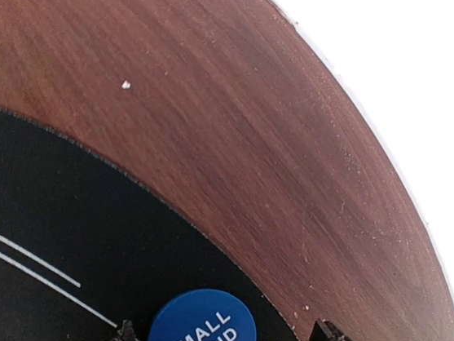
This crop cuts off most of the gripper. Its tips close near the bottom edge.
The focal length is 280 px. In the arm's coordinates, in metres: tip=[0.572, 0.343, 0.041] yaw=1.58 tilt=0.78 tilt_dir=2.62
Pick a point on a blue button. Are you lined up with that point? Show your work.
Blue button: pixel (203, 334)
Spot straight below the gripper: (212, 332)
Error right in the image ≈ -0.004 m
Error up in the image ≈ 0.000 m
Image right, in the arm's axes = (cos(yaw), sin(yaw)) = (cos(1.58), sin(1.58)) = (-0.009, 1.000)
Image up, in the arm's axes = (-sin(yaw), cos(yaw)) = (-1.000, -0.009)
Move = error right × image right + error up × image up = -0.004 × (-0.009, 1.000) + 0.000 × (-1.000, -0.009) = (0.000, -0.004) m
Target = tip + move = (0.572, 0.343) + (0.000, -0.004) = (0.572, 0.339) m
Length of the move = √(0.000² + (-0.004)²) = 0.004 m
Lined up (within 0.02 m)? 0.004 < 0.02, so yes
